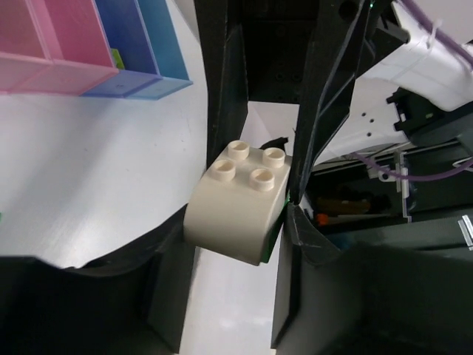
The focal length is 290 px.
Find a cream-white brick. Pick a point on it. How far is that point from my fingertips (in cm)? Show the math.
Where the fingertips would meet: at (224, 212), depth ≈ 14.9 cm
Cream-white brick: at (236, 200), depth ≈ 10.9 cm
Forward = object depth - fingertip depth = 10.9 - 14.9 = -4.0 cm
Right of the fingertips ≈ 0.6 cm
Down from the fingertips ≈ -0.9 cm
Straight-line distance = sqrt(forward^2 + right^2 + down^2) = sqrt((-4.0)^2 + 0.6^2 + (-0.9)^2) = 4.1 cm
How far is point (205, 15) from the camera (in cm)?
13.0
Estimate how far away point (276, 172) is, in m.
0.119
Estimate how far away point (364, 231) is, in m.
4.202
